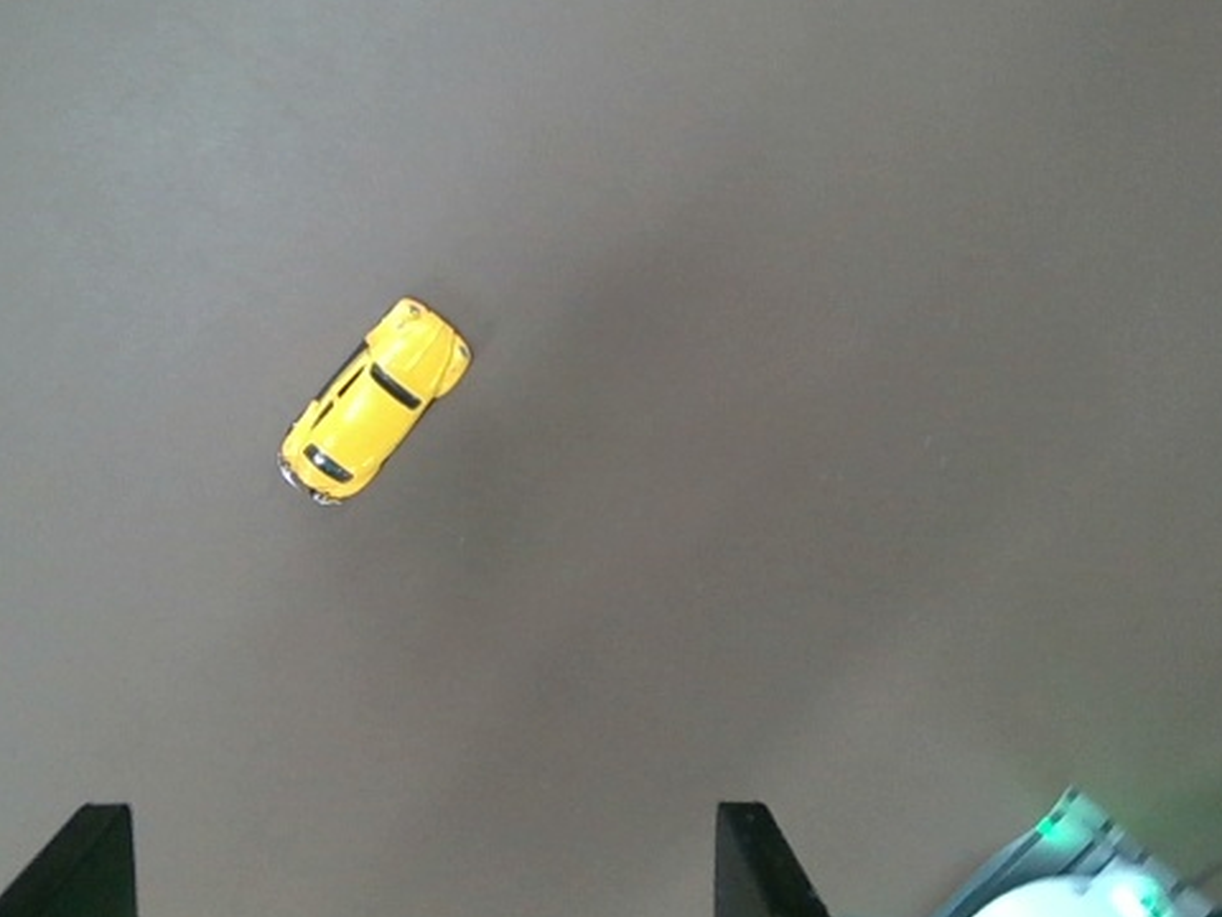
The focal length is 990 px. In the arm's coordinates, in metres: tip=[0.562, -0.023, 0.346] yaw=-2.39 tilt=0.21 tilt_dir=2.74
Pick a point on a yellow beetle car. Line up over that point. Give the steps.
Yellow beetle car: pixel (411, 360)
Going straight down, the gripper lands at: (405, 389)
Error right in the image ≈ 0.003 m
Error up in the image ≈ 0.014 m
Image right, in the arm's axes = (cos(yaw), sin(yaw)) = (cos(-2.39), sin(-2.39)) = (-0.731, -0.683)
Image up, in the arm's axes = (-sin(yaw), cos(yaw)) = (0.683, -0.731)
Move = error right × image right + error up × image up = 0.003 × (-0.731, -0.683) + 0.014 × (0.683, -0.731) = (0.007, -0.012) m
New position = tip + move = (0.562, -0.023) + (0.007, -0.012) = (0.569, -0.035) m
Distance to move = √(0.007² + (-0.012)²) = 0.014 m
Lined up to begin with (within 0.02 m)? 0.014 < 0.02, so yes
